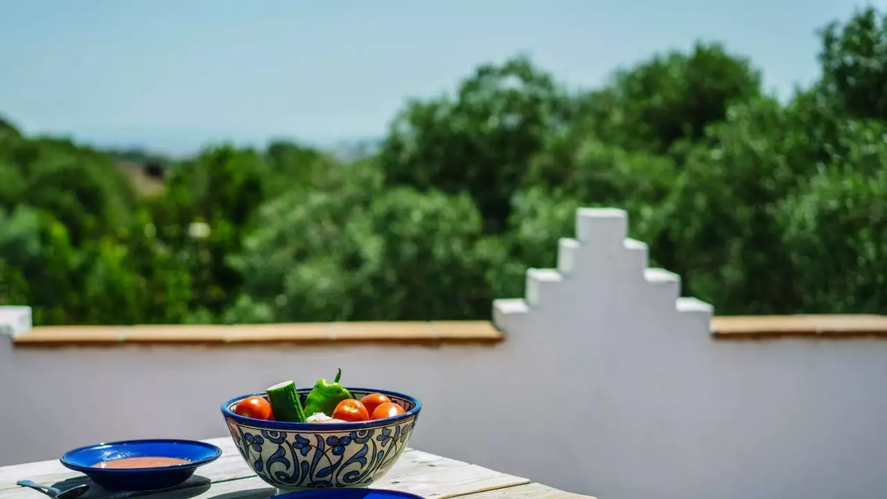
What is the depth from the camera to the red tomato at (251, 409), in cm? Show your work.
Opposite edges: (234, 410), (273, 418)
Actual size across the line of sight ≈ 7.9 cm
Apparent size = √((273 − 234)² + (418 − 410)²) = 40 px
Focal length ≈ 910 px
Depth = focal length × actual size / apparent size = 910 × 7.9 / 40 = 179.7 cm
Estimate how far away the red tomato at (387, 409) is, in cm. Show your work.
Opposite edges: (369, 417), (404, 409)
Actual size across the line of sight ≈ 7.1 cm
Apparent size = √((404 − 369)² + (417 − 409)²) = 36 px
Depth = focal length × actual size / apparent size = 910 × 7.1 / 36 = 179.5 cm
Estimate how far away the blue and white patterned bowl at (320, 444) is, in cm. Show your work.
Opposite edges: (225, 422), (421, 409)
Actual size across the line of sight ≈ 37.2 cm
Apparent size = √((421 − 225)² + (422 − 409)²) = 196 px
Depth = focal length × actual size / apparent size = 910 × 37.2 / 196 = 172.7 cm
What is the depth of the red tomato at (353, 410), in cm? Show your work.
Opposite edges: (331, 415), (369, 415)
Actual size across the line of sight ≈ 7.3 cm
Apparent size = 369 − 331 = 38 px
Depth = focal length × actual size / apparent size = 910 × 7.3 / 38 = 174.8 cm
